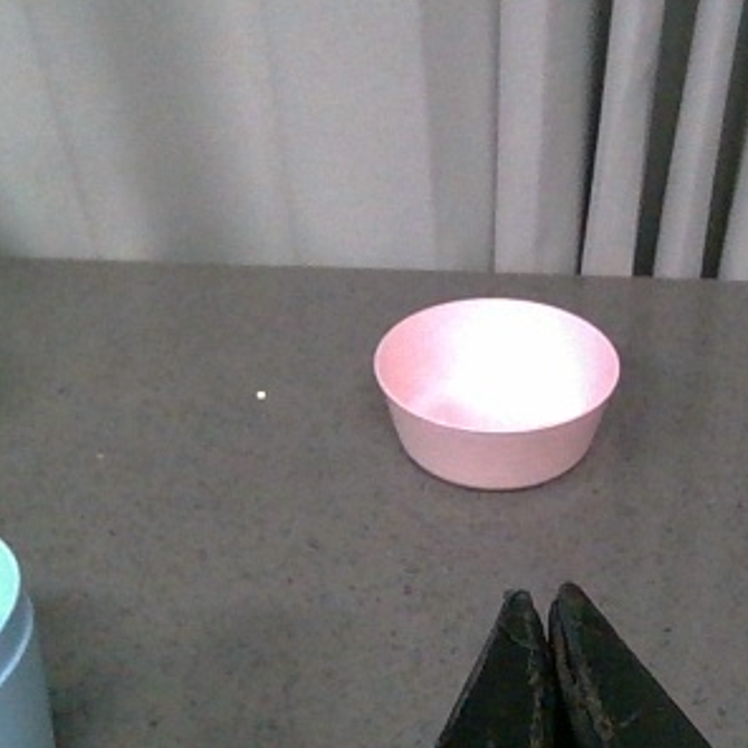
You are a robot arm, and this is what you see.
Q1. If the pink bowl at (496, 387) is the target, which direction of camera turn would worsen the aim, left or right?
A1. left

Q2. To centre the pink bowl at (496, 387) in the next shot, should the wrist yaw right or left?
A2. right

